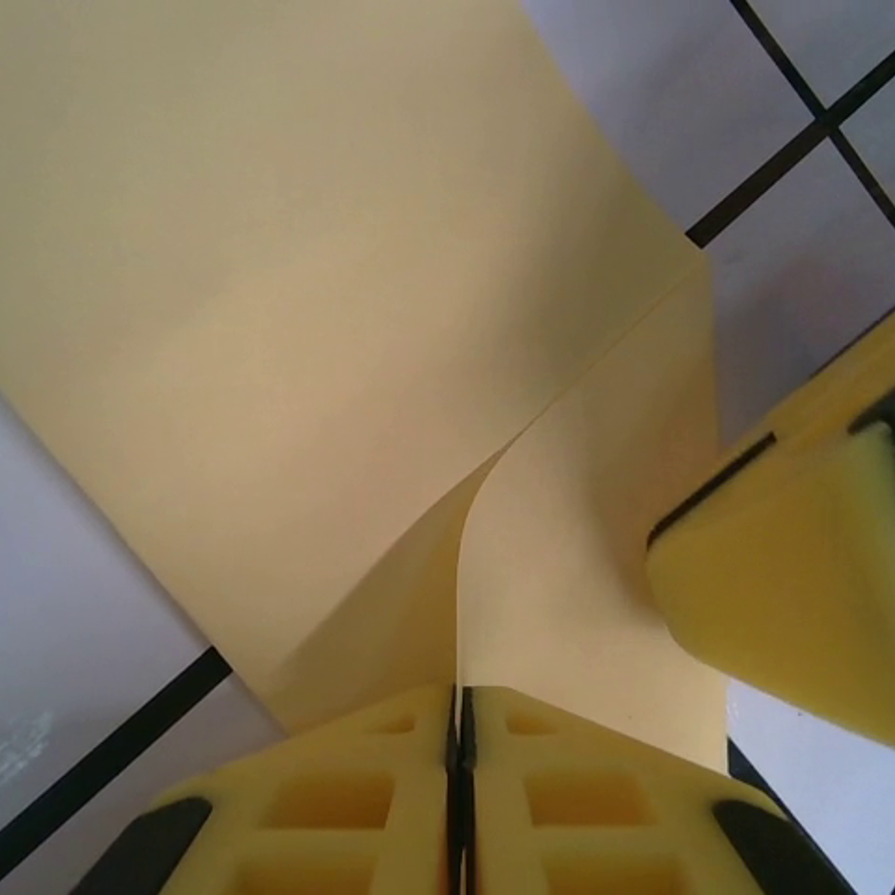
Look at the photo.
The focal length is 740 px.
tool-frame up/down offset to the yellow paper sheet near (275, 256) (millimetres; count up as positive): +52
the yellow paper sheet near (275, 256) left-right relation to gripper: left
gripper approach distance the yellow paper sheet near (275, 256) (millimetres): 31
